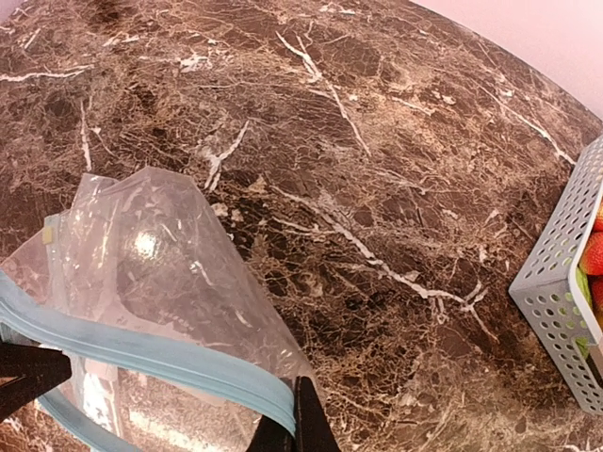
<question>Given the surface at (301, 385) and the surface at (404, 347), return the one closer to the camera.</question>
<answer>That would be the surface at (301, 385).</answer>
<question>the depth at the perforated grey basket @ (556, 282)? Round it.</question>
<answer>Roughly 18 cm from the viewpoint.</answer>
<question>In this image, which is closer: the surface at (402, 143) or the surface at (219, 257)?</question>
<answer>The nearer one is the surface at (219, 257).</answer>
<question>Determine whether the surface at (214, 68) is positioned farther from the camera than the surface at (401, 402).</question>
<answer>yep</answer>
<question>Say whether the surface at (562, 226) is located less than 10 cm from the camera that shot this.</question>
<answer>nope</answer>
